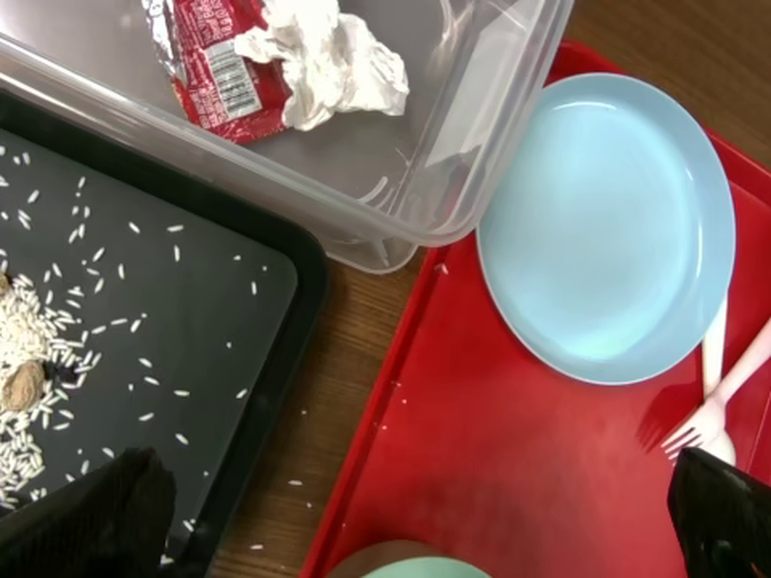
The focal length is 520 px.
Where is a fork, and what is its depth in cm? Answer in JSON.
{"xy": [701, 427], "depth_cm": 32.8}
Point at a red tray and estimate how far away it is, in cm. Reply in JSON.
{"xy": [508, 468], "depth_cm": 30.6}
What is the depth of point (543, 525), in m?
0.31
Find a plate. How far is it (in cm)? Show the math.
Location: (607, 223)
Edge pixels: (552, 365), (676, 103)
Size in the image = √((676 − 552)² + (365 − 103)²) = 290 px
Real size ≈ 18.2 cm
Depth = focal length × real size ÷ size in the image = 520 × 18.2 ÷ 290 = 32.6 cm
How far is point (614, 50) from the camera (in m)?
0.34
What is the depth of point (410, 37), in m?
0.28
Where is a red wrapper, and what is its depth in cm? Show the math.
Location: (233, 95)
Edge pixels: (183, 71), (280, 71)
Size in the image = 280 − 183 = 97 px
Real size ≈ 4.3 cm
Depth = focal length × real size ÷ size in the image = 520 × 4.3 ÷ 97 = 23.1 cm
